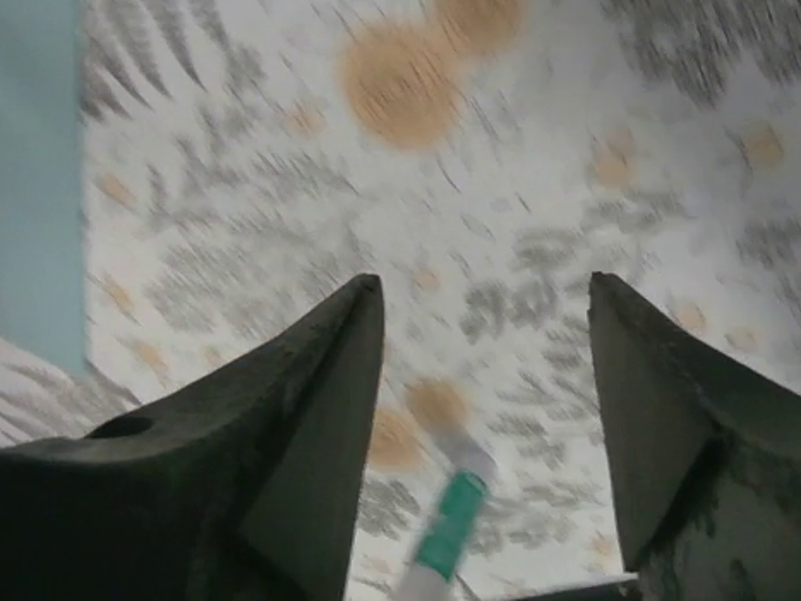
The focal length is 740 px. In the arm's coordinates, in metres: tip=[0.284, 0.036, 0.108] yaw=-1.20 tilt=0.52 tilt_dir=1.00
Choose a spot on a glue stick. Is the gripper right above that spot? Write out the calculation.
Glue stick: pixel (463, 502)
Spot straight below the gripper: (594, 114)
Offset right in the image: about -0.041 m
Offset up in the image: about -0.164 m
Image right, in the arm's axes = (cos(yaw), sin(yaw)) = (cos(-1.20), sin(-1.20)) = (0.362, -0.932)
Image up, in the arm's axes = (-sin(yaw), cos(yaw)) = (0.932, 0.362)
Move = offset right * image right + offset up * image up = -0.041 * (0.362, -0.932) + (-0.164) * (0.932, 0.362) = (-0.168, -0.021) m
New position = tip + move = (0.284, 0.036) + (-0.168, -0.021) = (0.116, 0.015) m
Distance to move = sqrt((-0.168)^2 + (-0.021)^2) = 0.169 m
Lined up (within 0.02 m)? 0.169 >= 0.02, so no
